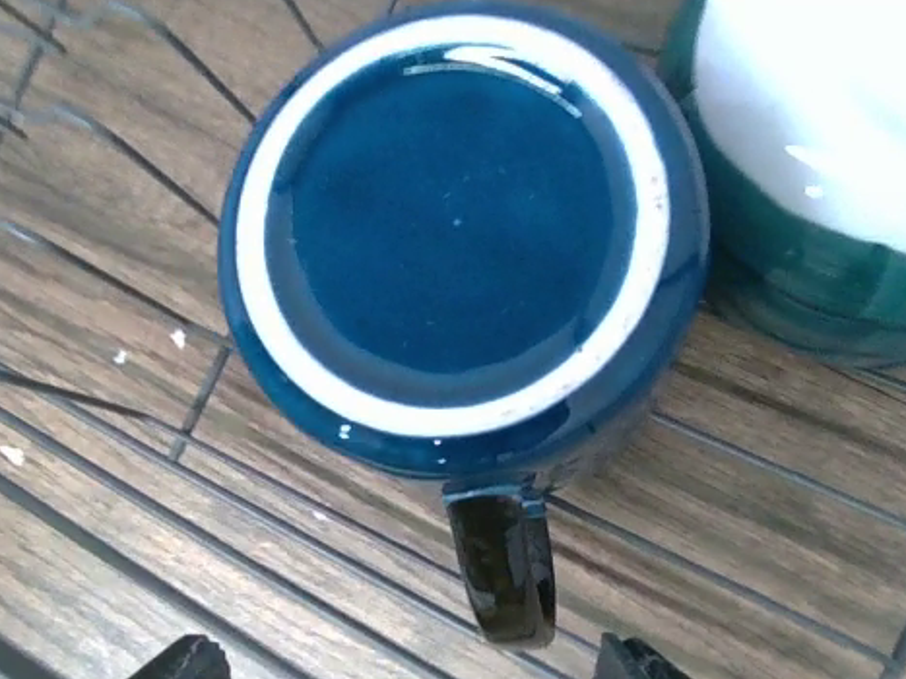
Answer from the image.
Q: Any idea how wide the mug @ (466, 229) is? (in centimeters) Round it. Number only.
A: 8
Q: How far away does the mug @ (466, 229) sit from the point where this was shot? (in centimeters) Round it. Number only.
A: 12
